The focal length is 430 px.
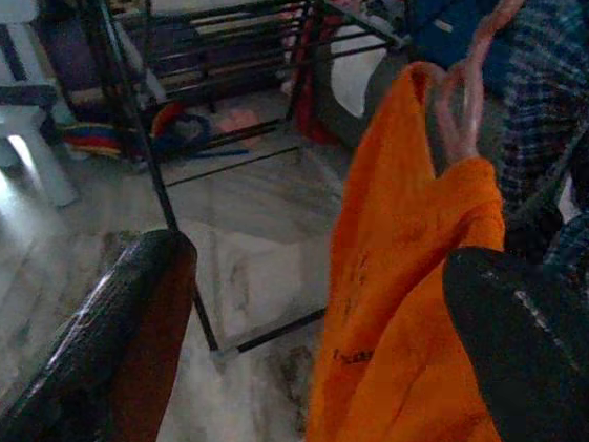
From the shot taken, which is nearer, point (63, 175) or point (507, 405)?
point (507, 405)

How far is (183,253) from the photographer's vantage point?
0.092m

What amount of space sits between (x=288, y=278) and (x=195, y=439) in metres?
0.389

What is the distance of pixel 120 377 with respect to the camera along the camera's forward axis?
0.061 metres

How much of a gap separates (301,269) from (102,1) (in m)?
0.662

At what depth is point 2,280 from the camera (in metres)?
1.011

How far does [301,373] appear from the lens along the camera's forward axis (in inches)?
33.55

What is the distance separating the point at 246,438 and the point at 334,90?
826 millimetres

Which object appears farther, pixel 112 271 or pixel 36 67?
pixel 36 67

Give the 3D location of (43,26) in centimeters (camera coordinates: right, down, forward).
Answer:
(-69.0, -53.4, 118.7)

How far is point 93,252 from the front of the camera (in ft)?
3.522

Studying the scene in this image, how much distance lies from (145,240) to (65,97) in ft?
4.453

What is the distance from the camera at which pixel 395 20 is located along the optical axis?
98.1cm

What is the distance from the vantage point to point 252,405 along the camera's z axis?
0.807 m

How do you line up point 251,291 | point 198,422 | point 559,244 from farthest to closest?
point 251,291, point 198,422, point 559,244

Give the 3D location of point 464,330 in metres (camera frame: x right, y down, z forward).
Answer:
(0.036, 0.023, 0.089)

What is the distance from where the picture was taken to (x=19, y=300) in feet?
3.191

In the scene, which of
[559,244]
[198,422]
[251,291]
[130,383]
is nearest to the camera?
[130,383]

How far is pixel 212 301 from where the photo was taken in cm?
95.4

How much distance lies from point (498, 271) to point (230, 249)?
100.3 cm

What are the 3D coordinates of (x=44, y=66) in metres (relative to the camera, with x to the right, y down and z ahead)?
(-0.688, -0.425, 1.184)

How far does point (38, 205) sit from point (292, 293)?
776 millimetres

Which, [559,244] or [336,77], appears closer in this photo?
[559,244]
